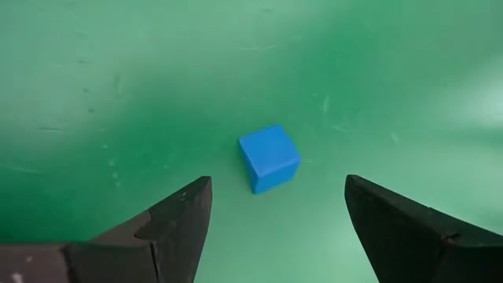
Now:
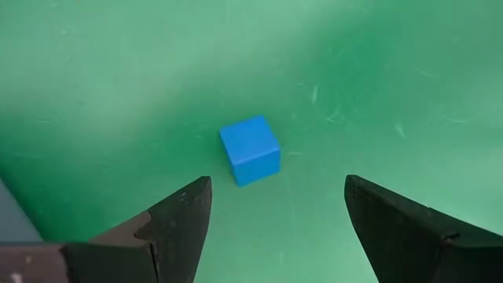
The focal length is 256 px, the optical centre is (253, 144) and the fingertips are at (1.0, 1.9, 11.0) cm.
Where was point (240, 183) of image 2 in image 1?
[257, 190]
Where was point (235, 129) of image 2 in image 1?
[255, 138]
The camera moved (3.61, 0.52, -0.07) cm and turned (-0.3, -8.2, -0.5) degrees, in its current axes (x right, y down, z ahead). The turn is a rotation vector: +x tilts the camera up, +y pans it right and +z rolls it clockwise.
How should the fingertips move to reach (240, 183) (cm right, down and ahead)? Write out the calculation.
Same point in image 1: (257, 190)
Lens distortion: small
With the camera's turn undone = (257, 190) rotated by (0.3, 8.2, 0.5) degrees = (294, 189)
Shift in x = 294 − 240 = 54 px
Pixels from centre = 294 − 253 = 41 px
Depth = (focal length × move right − pixels from centre × move ahead) / shift = (256 × 3.61 − 41 × (-0.07)) / 54 = (924.16 − (-2.87)) / 54 = 927.03 / 54 = 17.2 cm
Right of the camera = (x − centre x) × depth / focal length = (240 − 253) × 17.2 / 256 = -0.9 cm
Down from the camera = (y − centre y) × depth / focal length = (183 − 144) × 17.2 / 256 = 2.6 cm
From the fingertips = (right, down, depth) − fingertips = (-0.9, 2.6, 17.2) − (1.0, 1.9, 11.0) = (-1.9, 0.7, 6.2) cm
Is that point where the fingertips would close? no
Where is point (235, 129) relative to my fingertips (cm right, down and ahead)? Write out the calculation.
Same point in image 1: (255, 138)
Lens distortion: small
With the camera's turn undone = (255, 138) rotated by (0.3, 8.2, 0.5) degrees = (292, 137)
Shift in x = 292 − 235 = 57 px
Pixels from centre = 292 − 253 = 39 px
Depth = (focal length × move right − pixels from centre × move ahead) / shift = (256 × 3.61 − 39 × (-0.07)) / 57 = (924.16 − (-2.73)) / 57 = 926.89 / 57 = 16.3 cm
Right of the camera = (x − centre x) × depth / focal length = (235 − 253) × 16.3 / 256 = -1.1 cm
Down from the camera = (y − centre y) × depth / focal length = (129 − 144) × 16.3 / 256 = -1.0 cm
From the fingertips = (right, down, depth) − fingertips = (-1.1, -1.0, 16.3) − (1.0, 1.9, 11.0) = (-2.1, -2.9, 5.3) cm
Is that point where the fingertips would close? no
